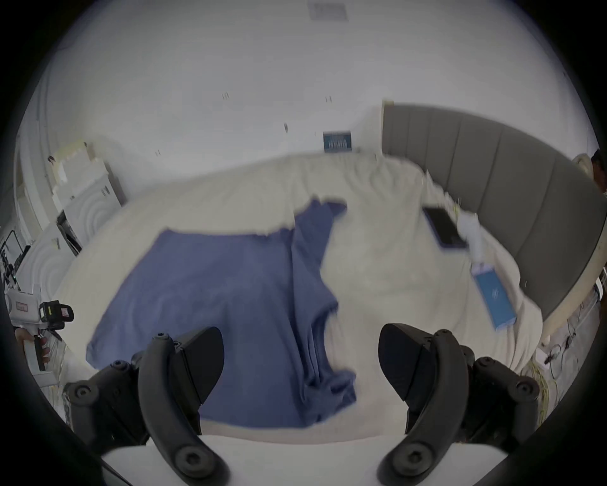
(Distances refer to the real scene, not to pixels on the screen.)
the spot at pixel (387, 213) / the spot at pixel (224, 155) distance = 1.09 m
the spot at pixel (266, 201) / the spot at pixel (381, 126) distance = 0.94 m
the spot at pixel (379, 128) / the spot at pixel (361, 198) distance = 0.82 m
the spot at pixel (379, 128) depth (from camera) = 0.95 m
the spot at pixel (224, 155) camera range = 1.04 m
the spot at pixel (387, 213) depth from viewpoint = 0.44 m
